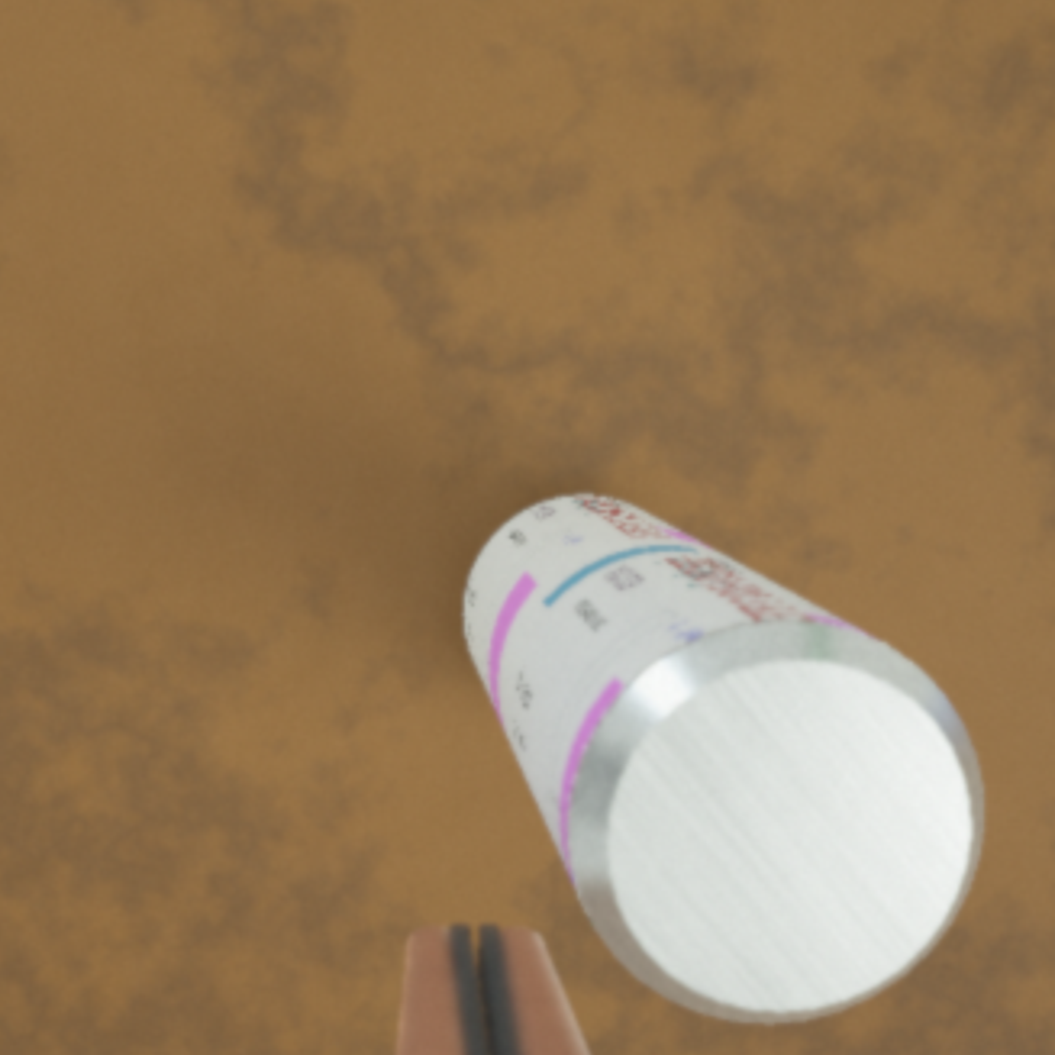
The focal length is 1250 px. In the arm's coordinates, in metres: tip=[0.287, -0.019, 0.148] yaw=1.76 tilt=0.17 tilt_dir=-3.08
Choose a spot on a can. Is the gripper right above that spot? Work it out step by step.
Can: pixel (724, 763)
Where the gripper would land: (380, 551)
Offset right in the image ~ 0.037 m
Offset up in the image ~ -0.003 m
Image right, in the arm's axes = (cos(yaw), sin(yaw)) = (cos(1.76), sin(1.76)) = (-0.188, 0.982)
Image up, in the arm's axes = (-sin(yaw), cos(yaw)) = (-0.982, -0.188)
Move = offset right * image right + offset up * image up = 0.037 * (-0.188, 0.982) + (-0.003) * (-0.982, -0.188) = (-0.004, 0.037) m
New position = tip + move = (0.287, -0.019) + (-0.004, 0.037) = (0.283, 0.018) m
Distance to move = sqrt((-0.004)**2 + 0.037**2) = 0.037 m
Lined up (within 0.02 m)? 0.037 >= 0.02, so no
